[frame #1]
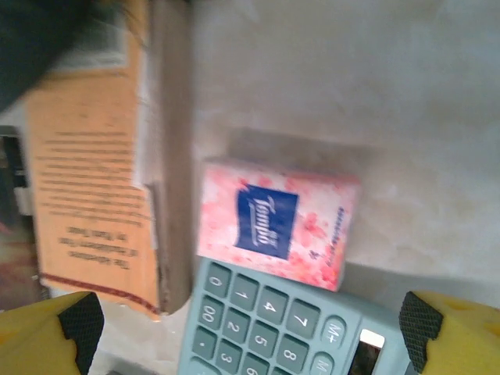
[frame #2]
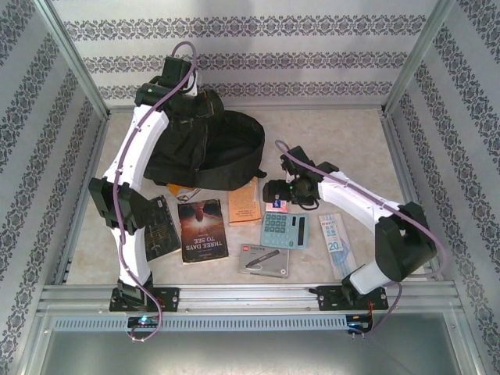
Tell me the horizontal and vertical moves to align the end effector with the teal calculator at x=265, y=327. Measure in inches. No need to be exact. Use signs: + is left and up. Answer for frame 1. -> (0, -3)
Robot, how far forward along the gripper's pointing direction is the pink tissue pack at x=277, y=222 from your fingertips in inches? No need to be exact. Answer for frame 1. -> 2
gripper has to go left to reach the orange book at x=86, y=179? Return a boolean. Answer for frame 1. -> True
